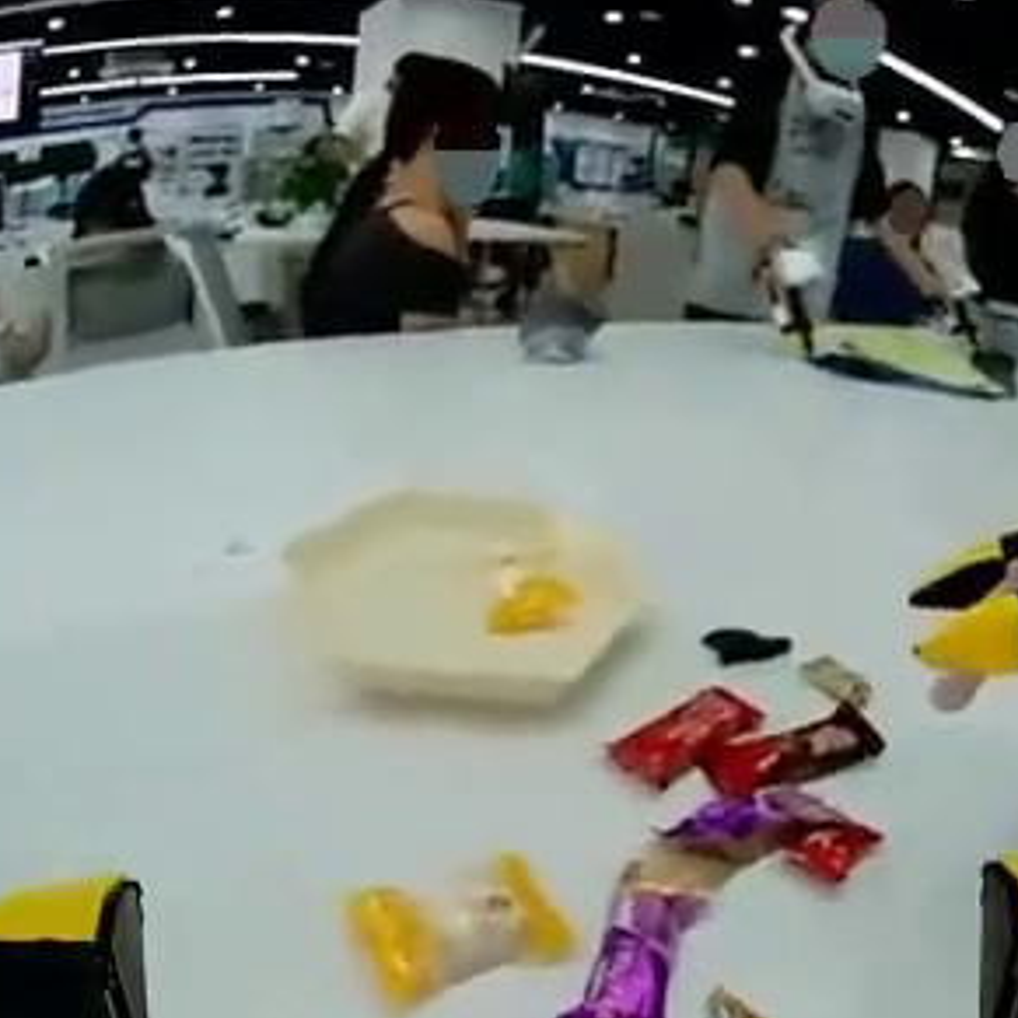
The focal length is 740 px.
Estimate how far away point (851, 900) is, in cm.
26.4
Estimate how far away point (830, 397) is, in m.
0.988
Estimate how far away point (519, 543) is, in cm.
50.0
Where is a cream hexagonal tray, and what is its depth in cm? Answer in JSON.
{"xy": [393, 582], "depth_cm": 44.9}
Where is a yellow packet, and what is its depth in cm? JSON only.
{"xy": [425, 942], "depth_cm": 22.6}
